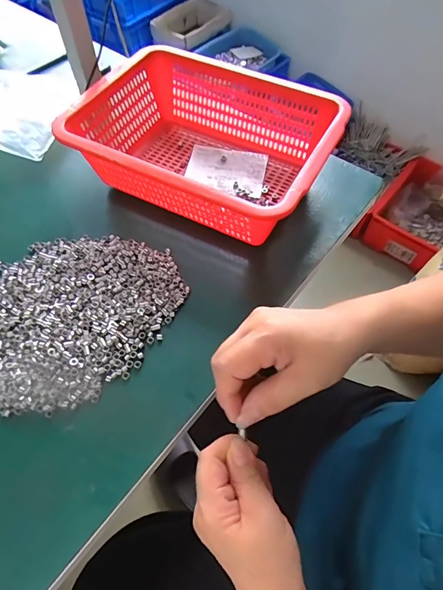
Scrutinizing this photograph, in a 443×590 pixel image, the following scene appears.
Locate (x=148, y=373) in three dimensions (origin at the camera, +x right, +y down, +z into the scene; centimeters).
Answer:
(-7.4, 8.1, 38.9)

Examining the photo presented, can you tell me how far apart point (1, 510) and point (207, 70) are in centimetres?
56.9

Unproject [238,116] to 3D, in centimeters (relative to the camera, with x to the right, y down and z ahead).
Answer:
(2.5, -25.9, 55.7)

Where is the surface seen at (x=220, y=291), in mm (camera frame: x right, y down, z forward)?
(0, -4, 438)

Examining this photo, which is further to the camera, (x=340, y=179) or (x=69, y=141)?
(x=340, y=179)

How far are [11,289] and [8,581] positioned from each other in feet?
0.922

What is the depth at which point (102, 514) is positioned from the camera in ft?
1.070

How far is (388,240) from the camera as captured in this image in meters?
1.368

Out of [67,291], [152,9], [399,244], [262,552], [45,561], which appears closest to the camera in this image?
[262,552]

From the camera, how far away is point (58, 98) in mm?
619

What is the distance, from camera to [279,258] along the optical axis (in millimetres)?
460

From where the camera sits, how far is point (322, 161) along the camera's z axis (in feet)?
1.347

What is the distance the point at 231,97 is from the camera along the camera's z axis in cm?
54.4

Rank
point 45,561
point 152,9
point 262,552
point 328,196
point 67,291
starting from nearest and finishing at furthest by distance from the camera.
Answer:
point 262,552
point 45,561
point 67,291
point 328,196
point 152,9

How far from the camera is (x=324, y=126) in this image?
0.502m

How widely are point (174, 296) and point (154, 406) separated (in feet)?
0.403

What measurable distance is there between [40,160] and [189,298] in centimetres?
31.7

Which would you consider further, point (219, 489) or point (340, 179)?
point (340, 179)

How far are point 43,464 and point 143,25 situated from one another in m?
1.923

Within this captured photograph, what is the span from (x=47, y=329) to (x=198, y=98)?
39.5cm

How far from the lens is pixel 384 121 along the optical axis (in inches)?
66.30

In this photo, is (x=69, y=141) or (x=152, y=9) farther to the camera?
(x=152, y=9)

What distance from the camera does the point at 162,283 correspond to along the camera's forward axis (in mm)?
437
